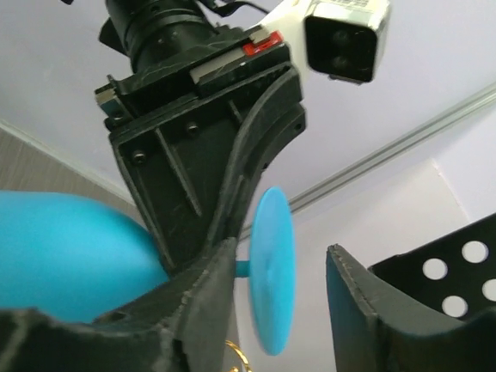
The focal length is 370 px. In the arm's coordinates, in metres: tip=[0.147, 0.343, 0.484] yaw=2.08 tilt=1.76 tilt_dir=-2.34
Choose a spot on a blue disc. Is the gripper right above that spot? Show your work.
Blue disc: pixel (272, 265)
Where the gripper would land: (261, 258)
Offset right in the image ≈ 0.014 m
Offset up in the image ≈ 0.012 m
Image right, in the arm's axes = (cos(yaw), sin(yaw)) = (cos(2.08), sin(2.08)) = (-0.487, 0.873)
Image up, in the arm's axes = (-sin(yaw), cos(yaw)) = (-0.873, -0.487)
Move = offset right * image right + offset up * image up = 0.014 * (-0.487, 0.873) + 0.012 * (-0.873, -0.487) = (-0.017, 0.006) m
Target = tip + move = (0.147, 0.343) + (-0.017, 0.006) = (0.130, 0.349) m
Distance to move = sqrt((-0.017)^2 + 0.006^2) = 0.018 m
Lined up (within 0.02 m)? 0.018 < 0.02, so yes
